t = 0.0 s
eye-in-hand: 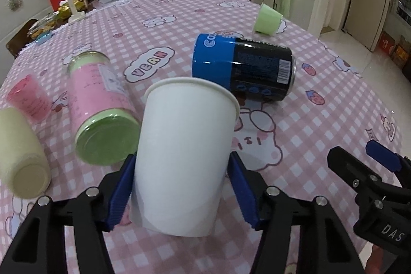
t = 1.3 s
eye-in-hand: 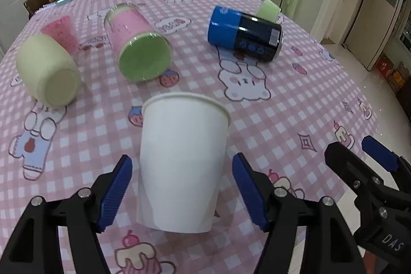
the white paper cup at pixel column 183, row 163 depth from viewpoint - 4.0in.
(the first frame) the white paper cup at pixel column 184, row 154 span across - 2.2in.
